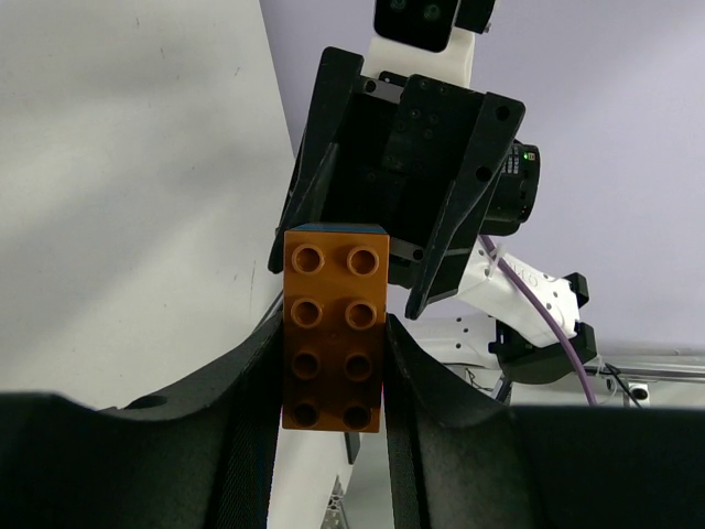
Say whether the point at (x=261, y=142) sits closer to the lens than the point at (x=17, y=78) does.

no

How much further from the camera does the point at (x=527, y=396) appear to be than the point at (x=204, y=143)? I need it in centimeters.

Close to 54.8 cm.

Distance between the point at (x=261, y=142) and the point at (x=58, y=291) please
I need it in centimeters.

~39.3 cm

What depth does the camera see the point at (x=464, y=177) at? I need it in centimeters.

The depth is 19.2 cm.

